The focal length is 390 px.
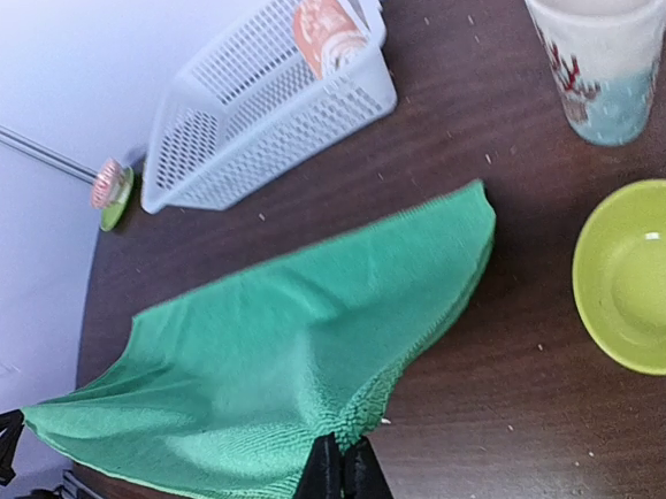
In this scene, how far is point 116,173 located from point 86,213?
246 mm

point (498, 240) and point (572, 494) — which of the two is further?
point (498, 240)

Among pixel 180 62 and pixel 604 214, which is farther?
pixel 180 62

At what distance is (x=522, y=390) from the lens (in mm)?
238

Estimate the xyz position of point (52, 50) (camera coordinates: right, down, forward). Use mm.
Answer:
(-511, -359, 514)

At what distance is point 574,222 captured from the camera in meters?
0.250

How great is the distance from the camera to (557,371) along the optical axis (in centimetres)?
22.7

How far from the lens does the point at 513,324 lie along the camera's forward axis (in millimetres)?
257

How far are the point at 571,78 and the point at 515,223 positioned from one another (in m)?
0.119

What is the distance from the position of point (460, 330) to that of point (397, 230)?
9.9cm

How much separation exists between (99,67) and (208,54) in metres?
0.257

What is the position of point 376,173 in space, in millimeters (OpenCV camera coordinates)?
(43, -75, 375)

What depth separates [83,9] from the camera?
0.456m

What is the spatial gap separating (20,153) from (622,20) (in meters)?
1.092

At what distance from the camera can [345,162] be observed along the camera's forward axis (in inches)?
15.90

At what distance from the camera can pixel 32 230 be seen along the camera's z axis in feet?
2.372

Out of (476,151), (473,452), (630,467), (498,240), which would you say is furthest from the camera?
(476,151)

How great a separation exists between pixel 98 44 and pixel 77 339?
0.636 m

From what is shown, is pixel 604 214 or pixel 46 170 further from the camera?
pixel 46 170

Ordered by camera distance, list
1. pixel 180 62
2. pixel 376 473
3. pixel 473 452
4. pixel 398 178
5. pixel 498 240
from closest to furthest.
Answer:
pixel 376 473, pixel 473 452, pixel 498 240, pixel 398 178, pixel 180 62

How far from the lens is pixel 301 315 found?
35.0 cm

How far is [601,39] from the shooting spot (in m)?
0.151

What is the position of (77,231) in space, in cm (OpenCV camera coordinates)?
(-63.3, -4.2, 82.5)
